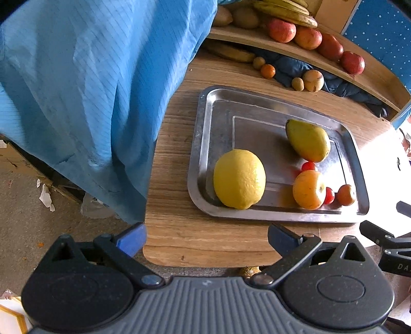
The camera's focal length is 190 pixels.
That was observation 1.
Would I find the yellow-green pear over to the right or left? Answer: Right
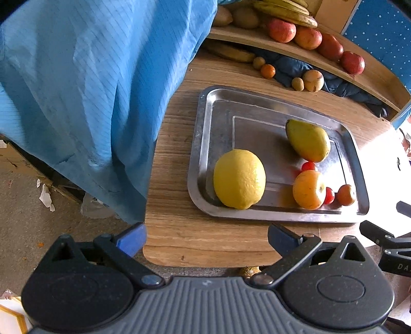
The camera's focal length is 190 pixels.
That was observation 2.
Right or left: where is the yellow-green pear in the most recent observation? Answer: Right
